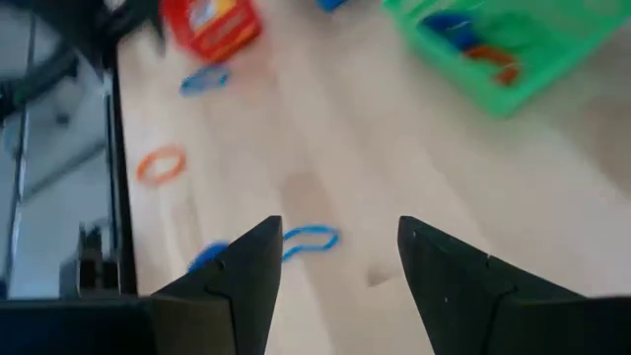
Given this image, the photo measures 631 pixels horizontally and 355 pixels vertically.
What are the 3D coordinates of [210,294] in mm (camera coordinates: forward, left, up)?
(57, 19, -21)

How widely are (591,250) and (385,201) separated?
14.3cm

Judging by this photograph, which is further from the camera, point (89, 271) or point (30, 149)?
point (30, 149)

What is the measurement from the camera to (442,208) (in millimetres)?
259

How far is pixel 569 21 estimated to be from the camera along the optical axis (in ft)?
0.841

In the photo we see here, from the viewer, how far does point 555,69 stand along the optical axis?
8.45 inches

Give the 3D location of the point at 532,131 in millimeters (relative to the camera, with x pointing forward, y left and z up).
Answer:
(256, -176, 35)

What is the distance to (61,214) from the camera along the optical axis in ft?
5.733

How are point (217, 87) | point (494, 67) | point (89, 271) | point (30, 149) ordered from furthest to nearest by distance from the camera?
point (30, 149)
point (217, 87)
point (89, 271)
point (494, 67)

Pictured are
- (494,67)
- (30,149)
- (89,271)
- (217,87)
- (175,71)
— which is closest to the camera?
(494,67)

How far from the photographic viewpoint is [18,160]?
2.143 metres

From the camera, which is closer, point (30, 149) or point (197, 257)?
point (197, 257)

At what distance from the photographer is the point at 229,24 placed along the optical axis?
39.3 cm

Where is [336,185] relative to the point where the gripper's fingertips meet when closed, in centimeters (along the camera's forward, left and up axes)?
(19.2, -1.0, 0.9)

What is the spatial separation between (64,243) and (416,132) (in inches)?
78.24

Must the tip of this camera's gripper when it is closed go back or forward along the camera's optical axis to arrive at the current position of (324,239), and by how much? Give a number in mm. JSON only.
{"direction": "forward", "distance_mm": 177}

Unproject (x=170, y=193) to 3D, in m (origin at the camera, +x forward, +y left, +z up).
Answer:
(0.377, 0.171, -0.022)

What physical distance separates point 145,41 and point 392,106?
44.5 centimetres

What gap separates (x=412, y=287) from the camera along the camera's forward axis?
3.77 inches

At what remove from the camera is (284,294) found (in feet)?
0.921

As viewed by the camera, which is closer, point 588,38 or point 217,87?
point 588,38

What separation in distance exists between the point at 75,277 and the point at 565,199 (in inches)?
16.73

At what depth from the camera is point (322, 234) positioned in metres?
0.288

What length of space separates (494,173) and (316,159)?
0.514 ft

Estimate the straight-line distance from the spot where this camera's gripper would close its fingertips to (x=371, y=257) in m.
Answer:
0.168

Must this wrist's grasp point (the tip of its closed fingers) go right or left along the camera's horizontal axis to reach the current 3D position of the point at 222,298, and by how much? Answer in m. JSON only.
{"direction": "left", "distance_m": 0.027}

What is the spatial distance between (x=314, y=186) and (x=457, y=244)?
23.0cm
